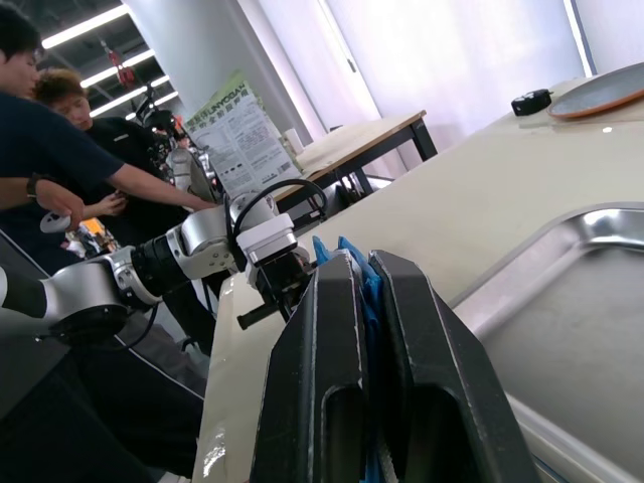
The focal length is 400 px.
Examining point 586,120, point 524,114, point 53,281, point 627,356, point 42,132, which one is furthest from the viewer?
point 42,132

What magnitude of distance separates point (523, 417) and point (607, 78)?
0.684 metres

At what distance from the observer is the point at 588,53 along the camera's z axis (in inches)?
34.33

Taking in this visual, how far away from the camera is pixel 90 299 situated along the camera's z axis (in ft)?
1.236

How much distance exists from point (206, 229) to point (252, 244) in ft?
0.268

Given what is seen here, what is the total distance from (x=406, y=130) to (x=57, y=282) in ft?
3.787

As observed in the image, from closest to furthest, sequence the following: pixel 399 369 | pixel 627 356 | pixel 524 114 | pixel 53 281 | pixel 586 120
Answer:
pixel 399 369 < pixel 627 356 < pixel 53 281 < pixel 586 120 < pixel 524 114

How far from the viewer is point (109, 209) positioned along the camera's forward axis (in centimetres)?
108.4

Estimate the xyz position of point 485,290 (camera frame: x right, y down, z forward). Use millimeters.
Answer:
(125, 41, 304)

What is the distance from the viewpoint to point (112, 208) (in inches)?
42.91

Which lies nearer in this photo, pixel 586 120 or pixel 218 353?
pixel 218 353

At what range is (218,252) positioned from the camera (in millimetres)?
412

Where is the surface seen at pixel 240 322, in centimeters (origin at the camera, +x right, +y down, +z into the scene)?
(-7.7, 8.2, 37.9)

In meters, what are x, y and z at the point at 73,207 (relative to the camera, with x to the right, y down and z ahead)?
(-0.564, -0.065, 0.900)

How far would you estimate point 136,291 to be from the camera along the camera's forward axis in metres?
0.407

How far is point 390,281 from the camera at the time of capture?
0.248 ft

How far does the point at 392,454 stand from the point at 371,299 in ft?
0.090

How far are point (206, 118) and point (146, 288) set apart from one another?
101.5 cm

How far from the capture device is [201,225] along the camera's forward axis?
1.324 ft

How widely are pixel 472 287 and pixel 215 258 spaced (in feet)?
0.829

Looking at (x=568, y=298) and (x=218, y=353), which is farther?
(x=218, y=353)

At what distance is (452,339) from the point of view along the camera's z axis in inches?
2.56

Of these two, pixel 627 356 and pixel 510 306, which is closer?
pixel 627 356
